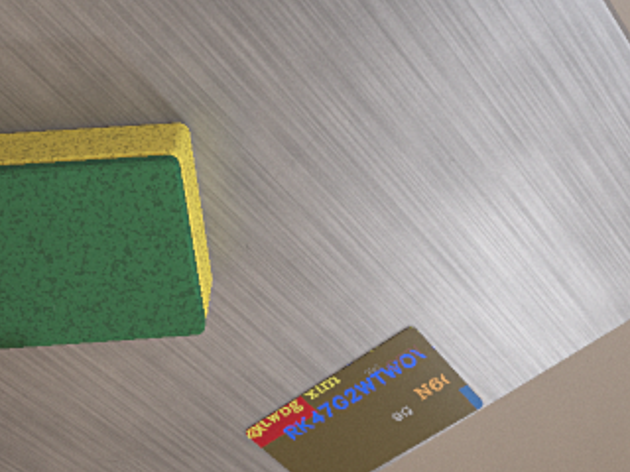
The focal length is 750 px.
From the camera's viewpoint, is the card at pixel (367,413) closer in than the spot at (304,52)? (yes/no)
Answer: no
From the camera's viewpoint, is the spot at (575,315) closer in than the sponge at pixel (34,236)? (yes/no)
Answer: no
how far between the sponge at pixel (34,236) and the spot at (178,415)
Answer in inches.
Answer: 4.4 inches
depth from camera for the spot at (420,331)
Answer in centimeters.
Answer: 29.1 centimeters
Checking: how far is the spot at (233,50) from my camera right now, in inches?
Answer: 9.2 inches
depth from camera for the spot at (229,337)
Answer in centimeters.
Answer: 28.9 centimeters
